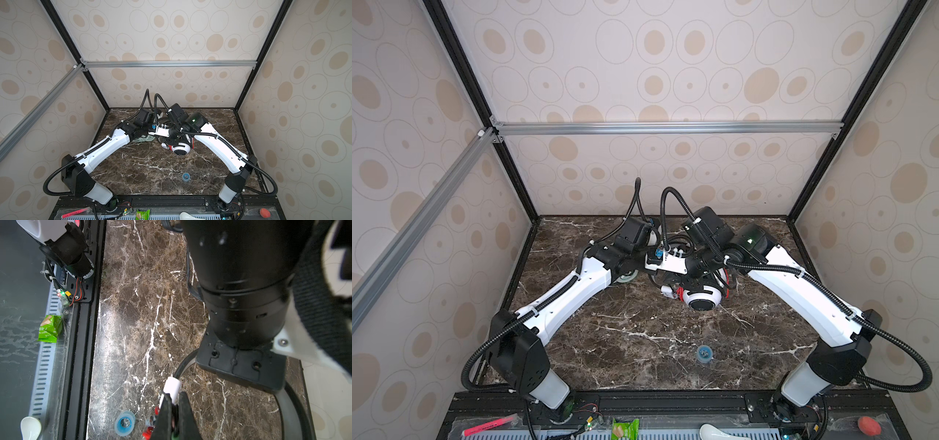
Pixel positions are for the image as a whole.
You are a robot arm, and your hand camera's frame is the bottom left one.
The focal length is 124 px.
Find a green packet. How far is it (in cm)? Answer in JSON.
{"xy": [50, 328], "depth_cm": 31.2}
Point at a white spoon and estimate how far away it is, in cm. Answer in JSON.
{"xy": [30, 427], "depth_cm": 27.9}
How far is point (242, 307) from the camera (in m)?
0.07
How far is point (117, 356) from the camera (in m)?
0.36
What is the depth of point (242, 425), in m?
0.38
